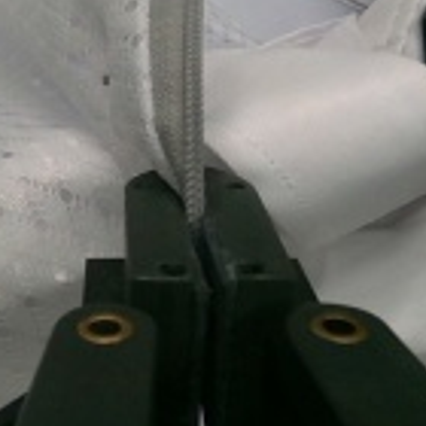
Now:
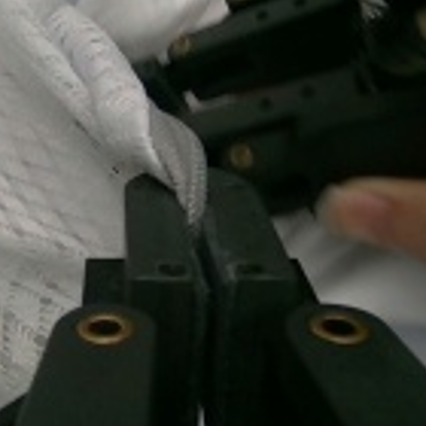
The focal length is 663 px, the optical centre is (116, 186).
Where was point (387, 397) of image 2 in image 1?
on the gripper
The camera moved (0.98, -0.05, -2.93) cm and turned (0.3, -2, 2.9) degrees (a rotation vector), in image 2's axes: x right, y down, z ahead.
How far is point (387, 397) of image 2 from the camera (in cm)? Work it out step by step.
Same point in image 1: it moves with the camera, so can't triangulate
Estimated depth: about 6.0 cm
